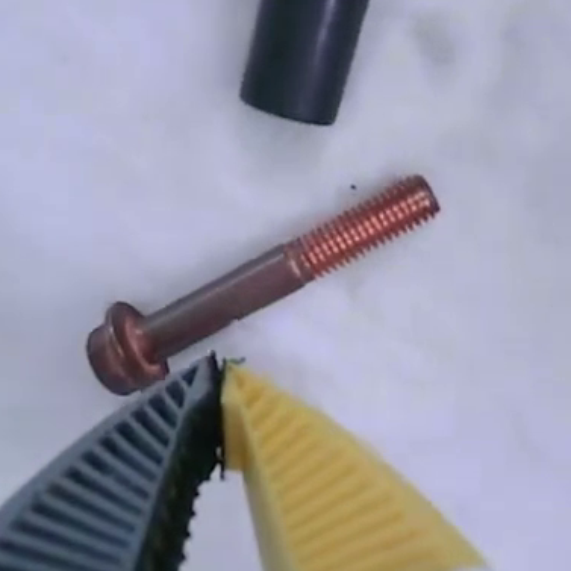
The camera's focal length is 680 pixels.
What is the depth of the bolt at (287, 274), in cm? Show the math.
Physical size ≈ 7.8 cm
Endpoints: (89, 363), (438, 208)
Size in pixels = sqrt((438 - 89)^2 + (363 - 208)^2) = 382 px
Distance = focal length * physical size / size in pixels = 680 * 7.8 / 382 = 13.9 cm
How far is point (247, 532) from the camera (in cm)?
16.2
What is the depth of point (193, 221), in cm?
13.8
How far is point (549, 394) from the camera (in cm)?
14.6
